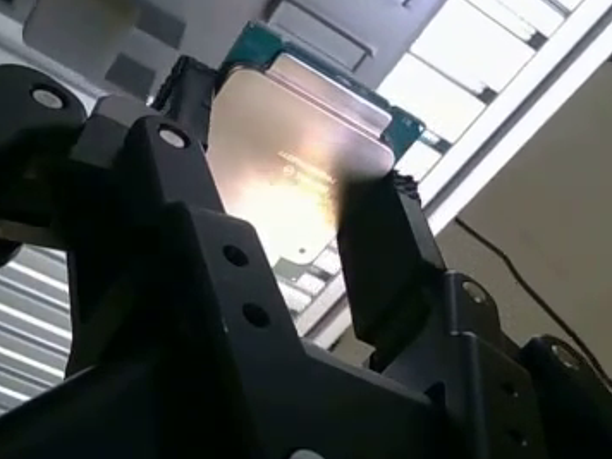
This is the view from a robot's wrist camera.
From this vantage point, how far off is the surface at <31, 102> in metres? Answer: 0.099
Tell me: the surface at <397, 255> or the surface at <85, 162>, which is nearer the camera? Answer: surface at <85, 162>
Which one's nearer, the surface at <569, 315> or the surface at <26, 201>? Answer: surface at <26, 201>
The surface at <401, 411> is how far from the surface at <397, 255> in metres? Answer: 0.052
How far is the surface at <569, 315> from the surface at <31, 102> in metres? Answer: 1.744
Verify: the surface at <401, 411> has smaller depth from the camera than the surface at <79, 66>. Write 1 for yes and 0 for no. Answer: 1
